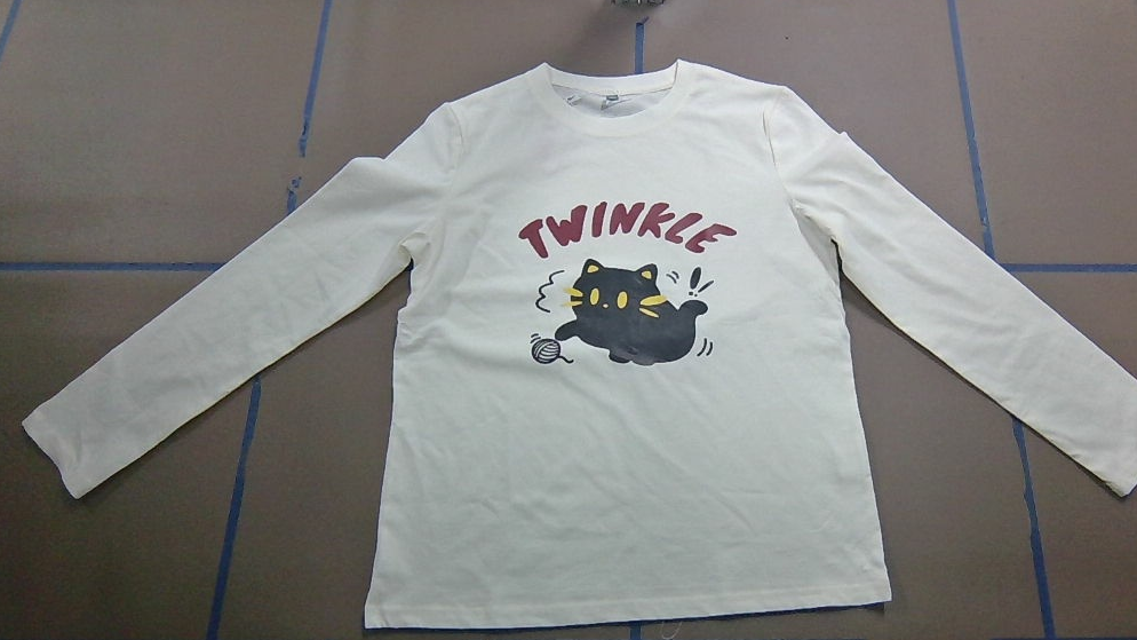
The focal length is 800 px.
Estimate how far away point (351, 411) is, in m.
0.84
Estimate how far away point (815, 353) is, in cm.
85.8
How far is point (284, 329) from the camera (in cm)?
86.5
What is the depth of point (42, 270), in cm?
89.1
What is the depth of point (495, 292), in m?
0.88
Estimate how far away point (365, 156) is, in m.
0.93
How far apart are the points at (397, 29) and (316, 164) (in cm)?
21.7
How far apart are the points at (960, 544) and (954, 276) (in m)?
0.30
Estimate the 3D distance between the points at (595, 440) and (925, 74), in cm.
61.9
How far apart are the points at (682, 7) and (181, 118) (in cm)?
63.2
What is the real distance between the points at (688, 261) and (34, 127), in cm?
79.5
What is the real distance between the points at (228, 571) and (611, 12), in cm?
78.5
